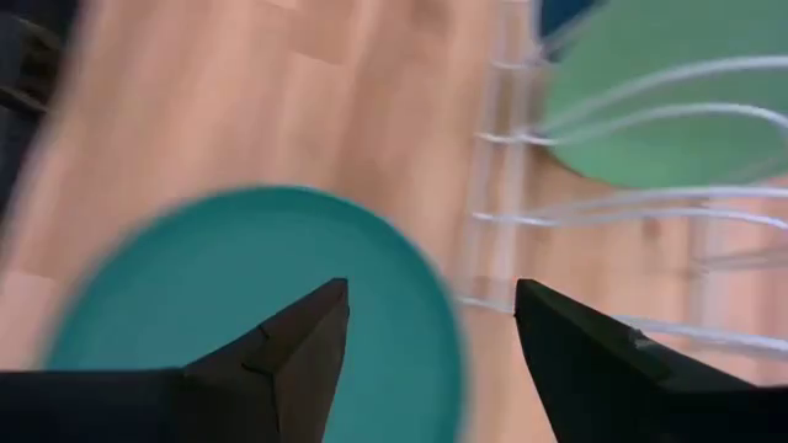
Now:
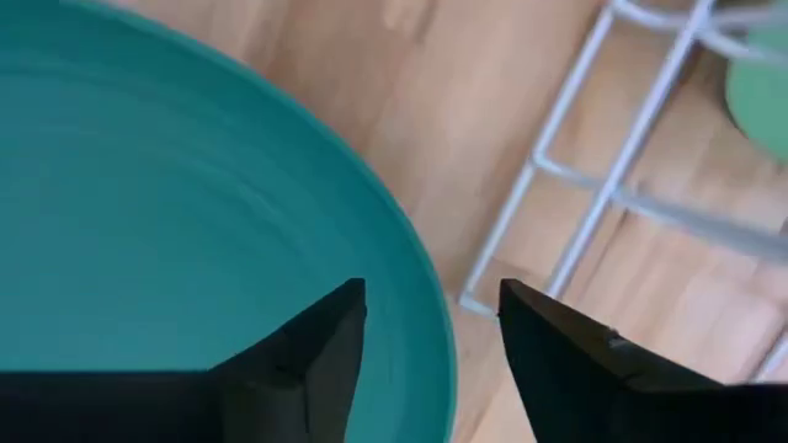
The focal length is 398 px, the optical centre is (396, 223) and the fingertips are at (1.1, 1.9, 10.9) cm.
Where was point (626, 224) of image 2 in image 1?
[540, 237]
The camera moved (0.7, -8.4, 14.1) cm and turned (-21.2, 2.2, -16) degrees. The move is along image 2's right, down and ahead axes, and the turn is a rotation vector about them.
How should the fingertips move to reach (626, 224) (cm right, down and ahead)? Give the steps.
In image 1: (540, 237)
Lens distortion: small
Corrected for the turn = (540, 237) rotated by (21.2, -2.2, 16) degrees = (539, 127)
Disparity in y = 127 - 224 = -97 px
Pixels from centre = 127 - 223 = -96 px
Depth = (focal length * move down - pixels from centre * move ahead) / disparity = (398 * (-8.4) - (-96) * 14.1) / (-97) = (-3343.2 - (-1353.6)) / (-97) = -1989.6 / (-97) = 20.5 cm
Right of the camera: about 12.0 cm
Down from the camera: about 0.0 cm
Offset = (right, down, depth) - fingertips = (12.0, 0.0, 20.5) - (1.1, 1.9, 10.9) = (10.9, -1.9, 9.6) cm
Would the fingertips close on that exact spot? no
